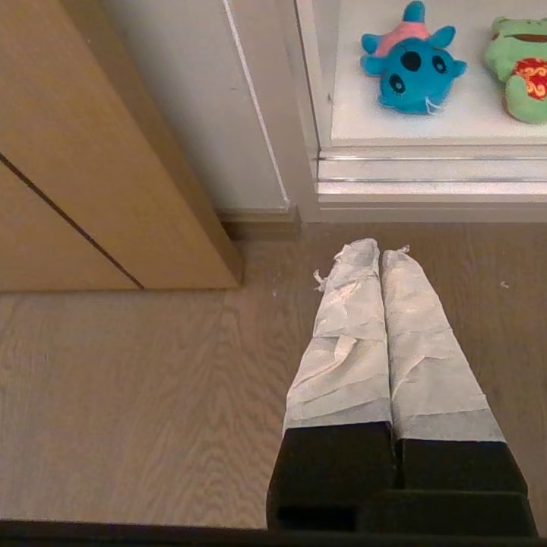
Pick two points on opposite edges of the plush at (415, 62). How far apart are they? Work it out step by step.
Real size ≈ 15.5 cm
Edge pixels: (380, 87), (455, 35)
Apparent size = √((455 - 380)² + (87 - 35)²) = 91 px
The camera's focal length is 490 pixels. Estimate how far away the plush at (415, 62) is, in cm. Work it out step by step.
Depth = focal length × real size / apparent size = 490 × 15.5 / 91 = 83.5 cm
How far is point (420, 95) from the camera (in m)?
0.782
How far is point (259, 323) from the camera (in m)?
0.802
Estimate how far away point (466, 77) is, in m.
0.860
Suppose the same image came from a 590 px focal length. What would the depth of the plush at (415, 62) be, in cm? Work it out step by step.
Depth = focal length × real size / apparent size = 590 × 15.5 / 91 = 100.5 cm
